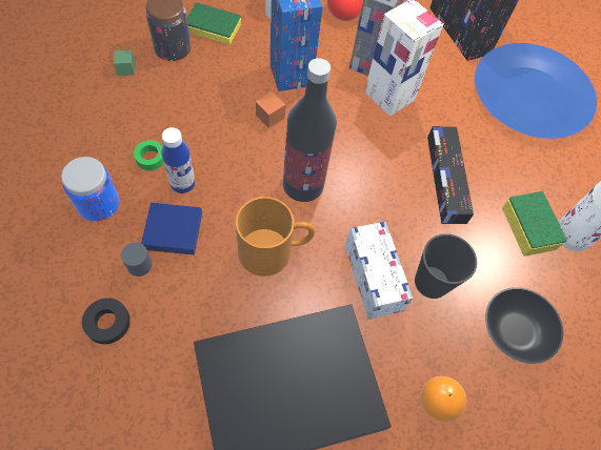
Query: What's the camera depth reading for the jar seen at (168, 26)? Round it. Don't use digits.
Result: one hundred four centimetres
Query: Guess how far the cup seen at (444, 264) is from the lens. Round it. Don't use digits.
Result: ninety-three centimetres
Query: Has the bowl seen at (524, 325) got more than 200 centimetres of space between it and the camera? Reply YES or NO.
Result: NO
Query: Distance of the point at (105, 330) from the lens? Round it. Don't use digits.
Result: eighty-four centimetres
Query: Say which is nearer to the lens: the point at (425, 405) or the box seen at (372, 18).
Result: the point at (425, 405)
